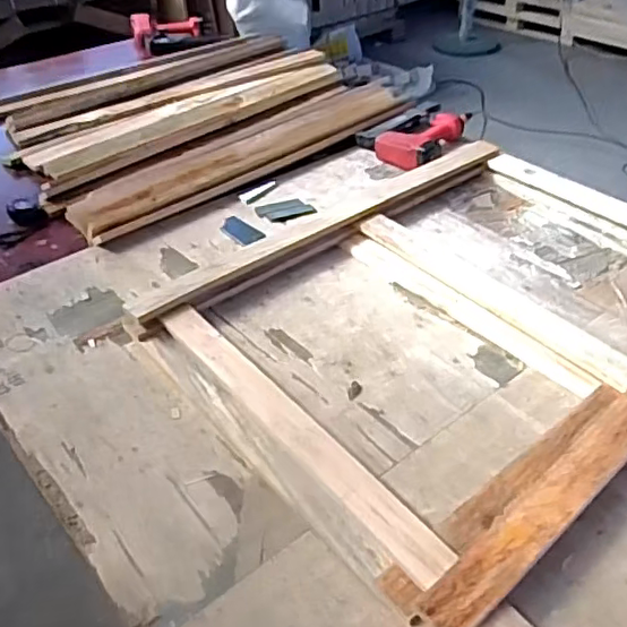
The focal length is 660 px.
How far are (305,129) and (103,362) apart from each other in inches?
34.39

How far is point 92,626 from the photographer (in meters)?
1.349

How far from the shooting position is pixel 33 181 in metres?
1.569

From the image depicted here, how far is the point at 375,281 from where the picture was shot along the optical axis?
4.238 ft

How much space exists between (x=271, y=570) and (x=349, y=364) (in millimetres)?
383

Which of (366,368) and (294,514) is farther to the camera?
(366,368)

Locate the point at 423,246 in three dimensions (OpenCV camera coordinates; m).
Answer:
(0.223, -0.136, 1.340)

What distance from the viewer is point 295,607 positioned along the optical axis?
79.5 cm

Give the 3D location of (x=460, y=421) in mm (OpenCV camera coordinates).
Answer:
(224, 165, 1013)

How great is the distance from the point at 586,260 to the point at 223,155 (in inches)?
34.13

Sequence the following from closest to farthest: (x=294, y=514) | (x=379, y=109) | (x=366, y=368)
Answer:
(x=294, y=514), (x=366, y=368), (x=379, y=109)

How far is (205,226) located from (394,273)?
0.426 meters

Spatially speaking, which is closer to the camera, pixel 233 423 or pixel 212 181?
pixel 233 423

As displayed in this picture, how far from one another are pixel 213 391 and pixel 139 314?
0.644 feet

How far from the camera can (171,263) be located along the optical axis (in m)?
1.337

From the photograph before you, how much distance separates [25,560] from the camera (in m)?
1.536

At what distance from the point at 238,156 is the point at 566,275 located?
808mm

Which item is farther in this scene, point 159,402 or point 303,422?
point 159,402

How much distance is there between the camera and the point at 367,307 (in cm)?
123.1

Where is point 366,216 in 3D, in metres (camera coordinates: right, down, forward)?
(0.112, -0.206, 1.409)

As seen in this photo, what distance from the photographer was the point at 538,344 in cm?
112.4

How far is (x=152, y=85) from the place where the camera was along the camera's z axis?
6.552 feet

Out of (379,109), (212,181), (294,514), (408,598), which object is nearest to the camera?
(408,598)
